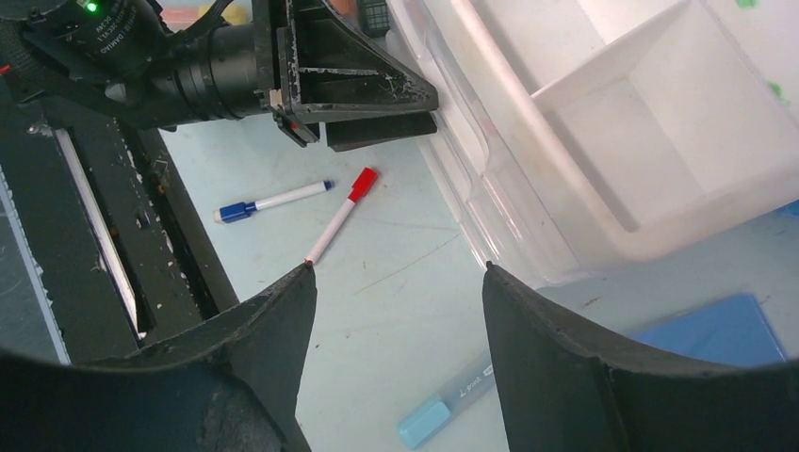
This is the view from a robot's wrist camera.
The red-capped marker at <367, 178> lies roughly 9 in from the fingertips.
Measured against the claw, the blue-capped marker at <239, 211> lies left.
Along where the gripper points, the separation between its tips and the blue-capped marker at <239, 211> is 6 in.
